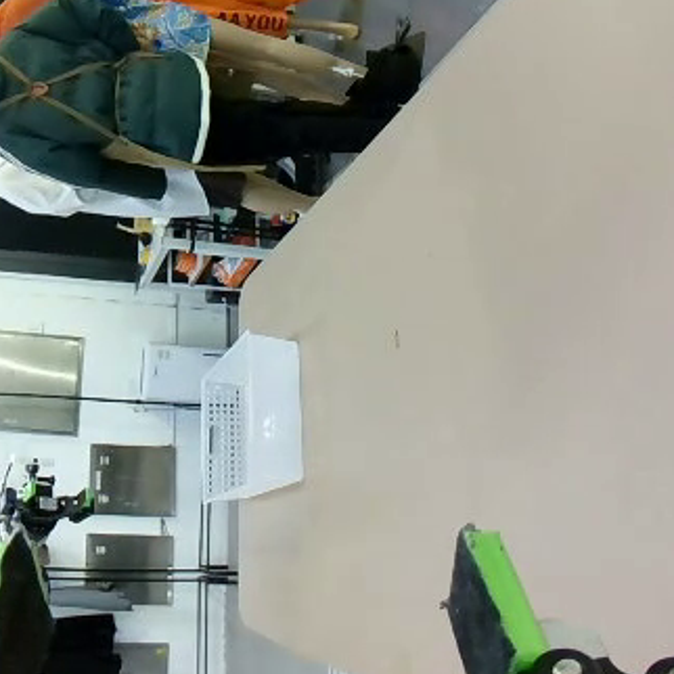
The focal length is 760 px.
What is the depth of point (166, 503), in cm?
424.7
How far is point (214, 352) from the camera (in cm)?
444.4
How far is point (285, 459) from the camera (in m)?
1.00
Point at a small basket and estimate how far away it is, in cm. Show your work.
Location: (248, 390)
Edge pixels: (248, 333), (253, 494)
Apparent span = √((253 − 248)² + (494 − 333)²) = 161 px
True span ≈ 23.7 cm
Depth = focal length × true span ÷ apparent span = 760 × 23.7 ÷ 161 = 111.9 cm
